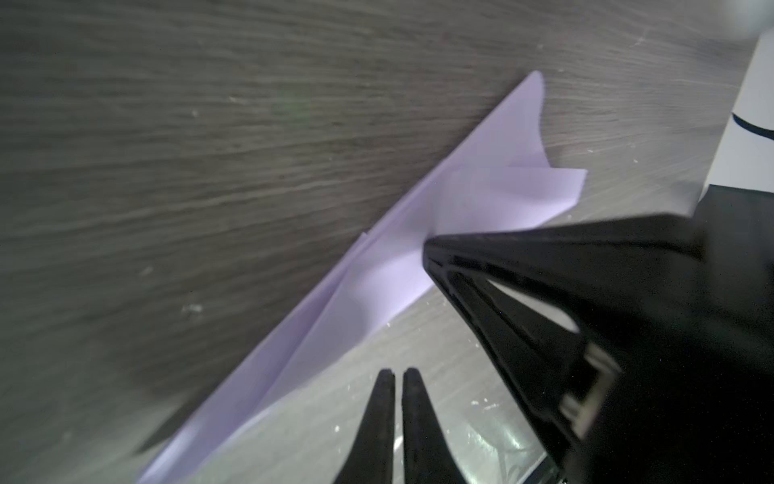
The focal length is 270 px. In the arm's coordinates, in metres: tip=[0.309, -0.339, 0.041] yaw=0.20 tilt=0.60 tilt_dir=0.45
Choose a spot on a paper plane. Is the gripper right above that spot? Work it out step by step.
Paper plane: at (377, 280)
Where the gripper would land: (359, 343)
Offset right in the picture ≈ 0.008 m
Offset up in the picture ≈ 0.027 m
Picture right, in the arm's axes = (cos(yaw), sin(yaw)) = (cos(0.20), sin(0.20)) = (0.980, 0.199)
Picture up, in the arm's axes = (-sin(yaw), cos(yaw)) = (-0.199, 0.980)
Move = offset right × picture right + offset up × picture up = 0.008 × (0.980, 0.199) + 0.027 × (-0.199, 0.980) = (0.002, 0.028) m
Goal = tip + move = (0.309, -0.339) + (0.002, 0.028) = (0.311, -0.311) m
Length of the move = √(0.002² + 0.028²) = 0.028 m
Lined up (within 0.02 m)? 0.028 ≥ 0.02, so no
